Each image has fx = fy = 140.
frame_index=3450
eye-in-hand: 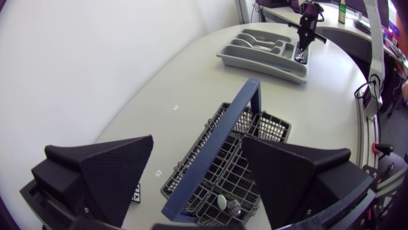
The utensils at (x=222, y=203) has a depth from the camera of seven inches.
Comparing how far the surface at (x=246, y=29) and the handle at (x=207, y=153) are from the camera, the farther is the surface at (x=246, y=29).
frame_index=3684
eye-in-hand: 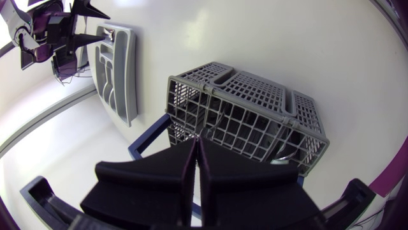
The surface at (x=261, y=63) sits nine inches from the camera.
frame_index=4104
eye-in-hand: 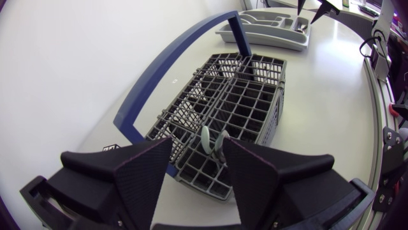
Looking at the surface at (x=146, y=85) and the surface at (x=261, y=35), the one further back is the surface at (x=261, y=35).
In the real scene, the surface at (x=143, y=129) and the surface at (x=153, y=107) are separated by three inches, point to point.
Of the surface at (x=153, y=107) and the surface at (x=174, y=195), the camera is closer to the surface at (x=174, y=195).
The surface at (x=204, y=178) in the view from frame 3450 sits eight inches from the camera.
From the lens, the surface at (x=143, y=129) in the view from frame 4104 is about sixteen inches away.
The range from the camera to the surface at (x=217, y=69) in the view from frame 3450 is twenty-three inches.
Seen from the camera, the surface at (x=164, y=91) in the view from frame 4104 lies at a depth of nineteen inches.
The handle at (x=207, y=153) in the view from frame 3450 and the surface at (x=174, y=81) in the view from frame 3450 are twenty inches apart.
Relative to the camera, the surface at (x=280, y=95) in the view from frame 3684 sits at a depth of seven inches.
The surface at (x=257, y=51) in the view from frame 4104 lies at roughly seventeen inches from the camera.
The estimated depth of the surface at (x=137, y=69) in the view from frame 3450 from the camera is twenty-five inches.
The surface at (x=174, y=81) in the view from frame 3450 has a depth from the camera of twenty-four inches.
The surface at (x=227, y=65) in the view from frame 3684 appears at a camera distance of ten inches.
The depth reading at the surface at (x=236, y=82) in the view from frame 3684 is eight inches.
